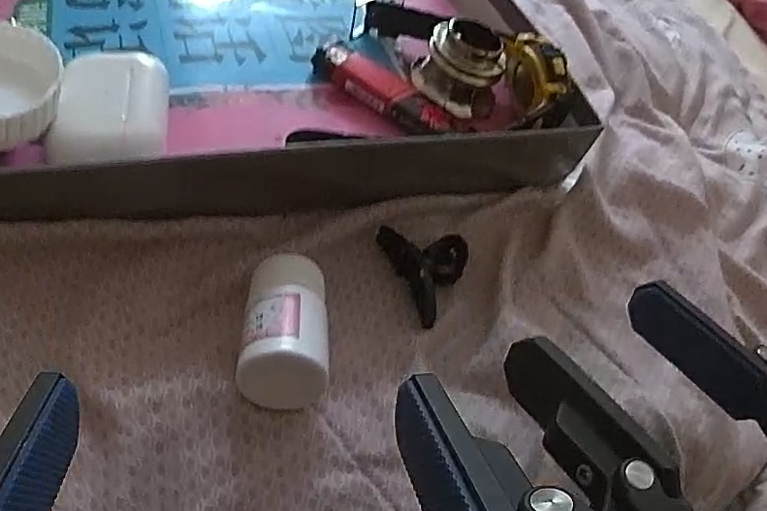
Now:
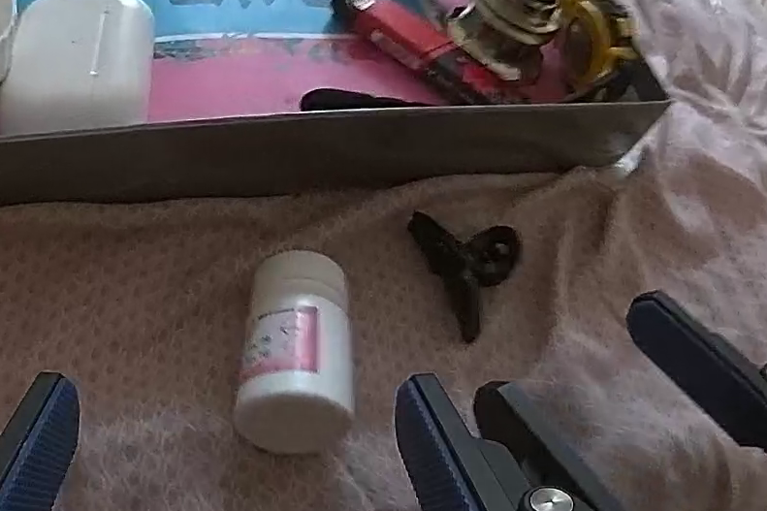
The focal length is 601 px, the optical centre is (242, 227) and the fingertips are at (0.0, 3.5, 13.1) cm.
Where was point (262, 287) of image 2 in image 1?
[257, 284]
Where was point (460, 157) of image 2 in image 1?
[420, 181]
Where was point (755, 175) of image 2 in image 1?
[697, 188]
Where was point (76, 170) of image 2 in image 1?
[112, 192]
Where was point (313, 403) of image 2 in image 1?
[298, 362]
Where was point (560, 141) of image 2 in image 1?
[508, 165]
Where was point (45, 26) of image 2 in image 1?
[82, 81]
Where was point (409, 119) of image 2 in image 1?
[375, 151]
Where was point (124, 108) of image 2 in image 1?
[147, 145]
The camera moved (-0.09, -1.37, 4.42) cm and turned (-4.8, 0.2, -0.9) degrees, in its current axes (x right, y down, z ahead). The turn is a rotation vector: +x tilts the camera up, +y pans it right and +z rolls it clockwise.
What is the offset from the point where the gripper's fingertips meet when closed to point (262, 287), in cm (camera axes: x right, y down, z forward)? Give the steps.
Match in image 1: (257, 284)
Lens distortion: small
Without the rotation = (257, 284) rotated by (4.8, -0.2, 0.9) degrees = (254, 234)
Parallax in y = 234 - 287 = -53 px
Pixels from centre = 234 - 227 = 7 px
Depth = (focal length · move down - pixels from centre · move ahead) / parallax = (601 · (-1.37) - 7 · 4.42) / (-53) = (-823.37 - 30.94) / (-53) = -854.31 / (-53) = 16.1 cm
Right of the camera = (x - centre x) · depth / focal length = (262 - 242) · 16.1 / 601 = 0.5 cm
Down from the camera = (y - centre y) · depth / focal length = (287 - 227) · 16.1 / 601 = 1.6 cm
From the fingertips = (right, down, depth) - fingertips = (0.5, 1.6, 16.1) - (0.0, 3.5, 13.1) = (0.5, -1.9, 3.0) cm
Would the fingertips close on that exact spot? no
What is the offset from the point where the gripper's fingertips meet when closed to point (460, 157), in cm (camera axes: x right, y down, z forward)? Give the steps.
Match in image 1: (420, 181)
Lens distortion: too large to triangulate
Depth by eye ≈ 17.5 cm
Right of the camera ≈ 6.7 cm
Down from the camera ≈ -2.1 cm
From the fingertips = (right, down, depth) - fingertips = (6.7, -2.1, 17.5) - (0.0, 3.5, 13.1) = (6.7, -5.6, 4.4) cm
Would the fingertips close on that exact spot? no
